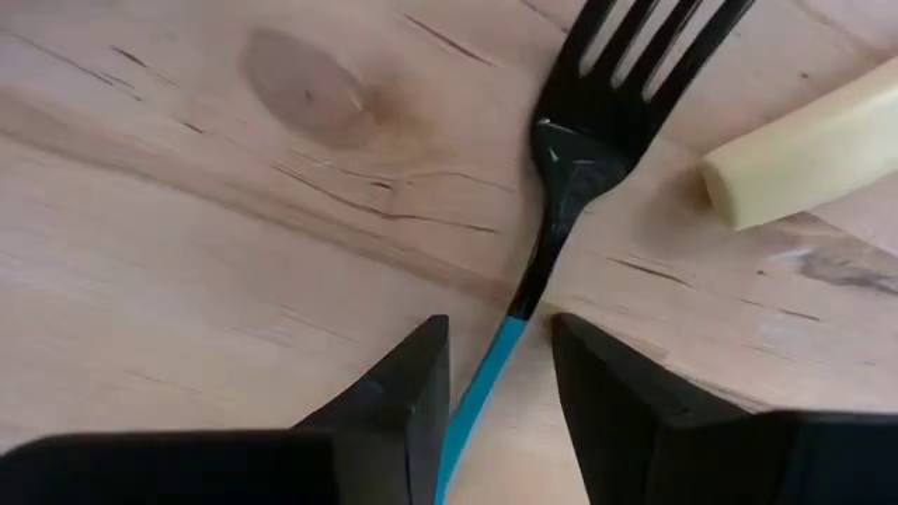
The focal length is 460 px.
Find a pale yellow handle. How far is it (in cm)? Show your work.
Pixel: (807, 147)
Edges: (793, 110), (838, 198)
Apparent size = sqrt((838 - 793)^2 + (198 - 110)^2) = 99 px
Physical size: about 2.0 cm
Depth = focal length * physical size / apparent size = 460 * 2.0 / 99 = 9.3 cm
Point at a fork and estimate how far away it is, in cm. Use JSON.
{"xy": [561, 211], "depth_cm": 9.8}
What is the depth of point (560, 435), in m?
0.122
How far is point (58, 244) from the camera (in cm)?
9.7
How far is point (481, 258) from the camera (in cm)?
10.2
